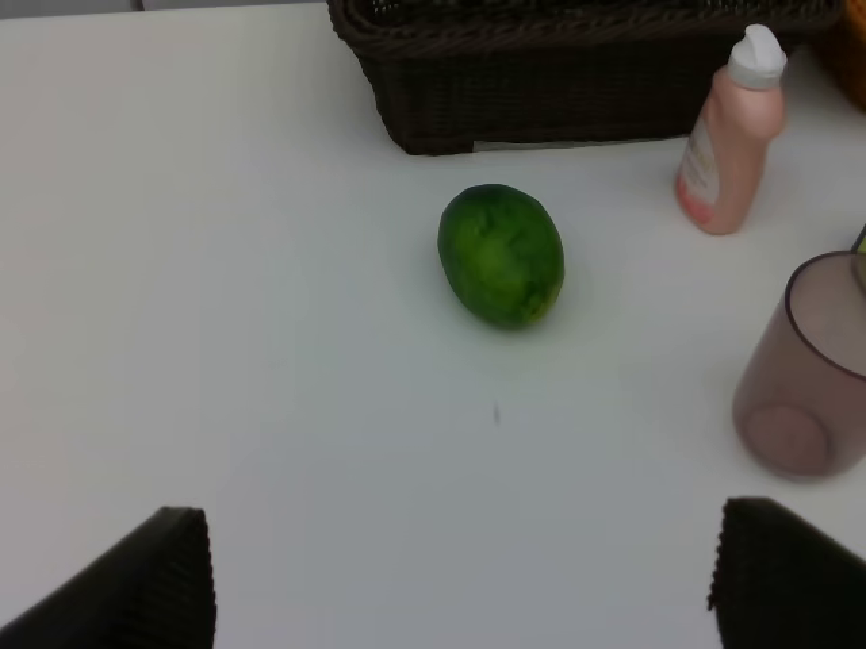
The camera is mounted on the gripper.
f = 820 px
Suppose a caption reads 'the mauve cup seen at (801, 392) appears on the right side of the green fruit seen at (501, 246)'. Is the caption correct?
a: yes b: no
a
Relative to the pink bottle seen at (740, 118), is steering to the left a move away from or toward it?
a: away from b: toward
a
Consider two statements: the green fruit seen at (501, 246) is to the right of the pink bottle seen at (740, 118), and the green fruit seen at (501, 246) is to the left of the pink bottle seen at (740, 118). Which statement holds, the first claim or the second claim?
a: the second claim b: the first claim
a
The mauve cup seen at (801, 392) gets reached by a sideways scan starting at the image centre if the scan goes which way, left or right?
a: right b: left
a
